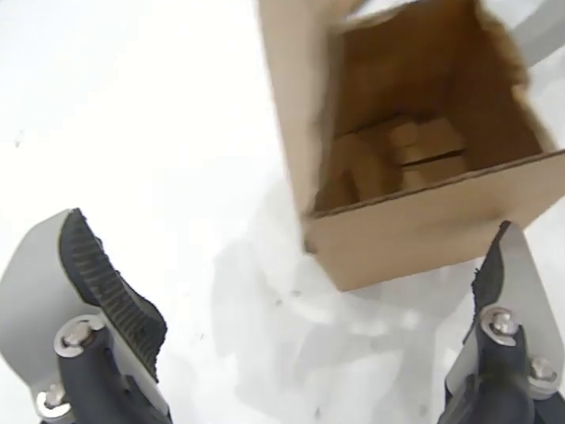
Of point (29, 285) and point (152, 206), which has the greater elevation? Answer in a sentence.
It's point (29, 285).
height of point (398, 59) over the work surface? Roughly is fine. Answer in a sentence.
Its height is 48 mm.
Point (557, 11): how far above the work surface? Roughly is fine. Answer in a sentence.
It's 74 mm up.
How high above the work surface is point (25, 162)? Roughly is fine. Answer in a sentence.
It's 0 mm up.
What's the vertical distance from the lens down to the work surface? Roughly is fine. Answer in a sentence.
The camera is at 188 mm.
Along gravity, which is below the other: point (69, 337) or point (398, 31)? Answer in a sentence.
Point (398, 31) is lower.
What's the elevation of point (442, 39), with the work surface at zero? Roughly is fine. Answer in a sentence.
Its height is 54 mm.
